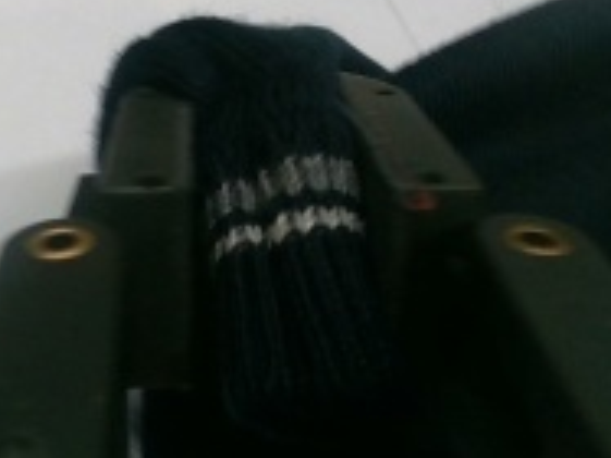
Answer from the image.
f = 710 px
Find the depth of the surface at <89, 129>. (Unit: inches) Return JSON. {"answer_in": 6.6}
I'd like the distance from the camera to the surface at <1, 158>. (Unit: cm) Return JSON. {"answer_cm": 16.1}
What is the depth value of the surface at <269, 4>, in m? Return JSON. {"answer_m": 0.196}
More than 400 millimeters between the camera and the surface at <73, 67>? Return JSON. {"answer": false}
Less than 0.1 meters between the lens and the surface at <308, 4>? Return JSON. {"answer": false}
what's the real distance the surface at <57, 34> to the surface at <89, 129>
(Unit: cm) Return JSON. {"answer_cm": 3.3}
